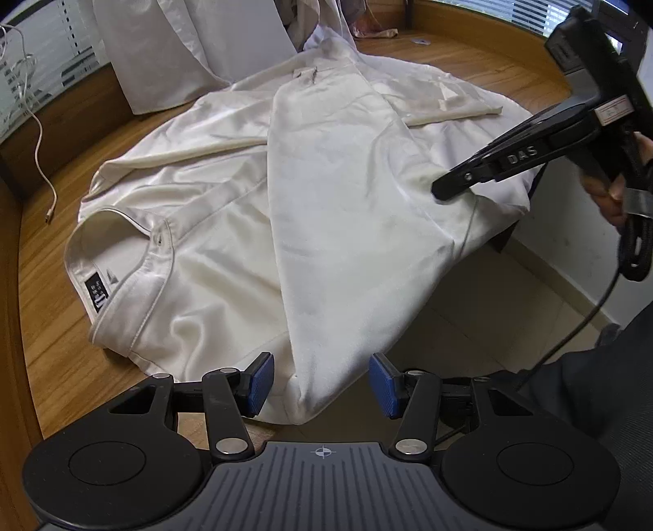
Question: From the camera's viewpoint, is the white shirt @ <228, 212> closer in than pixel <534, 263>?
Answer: Yes.

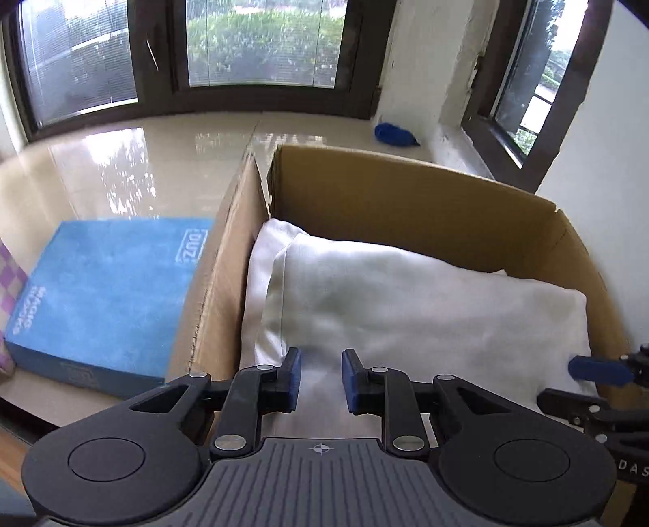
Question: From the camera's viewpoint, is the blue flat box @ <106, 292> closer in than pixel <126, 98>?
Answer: Yes.

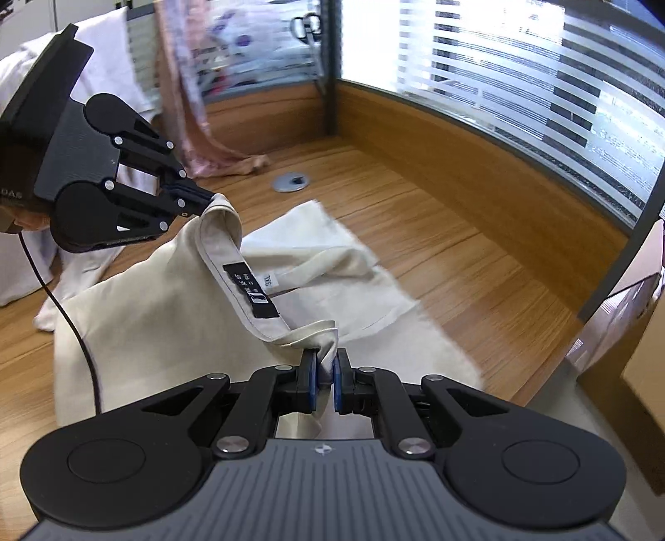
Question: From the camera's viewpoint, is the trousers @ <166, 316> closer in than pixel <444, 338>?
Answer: Yes.

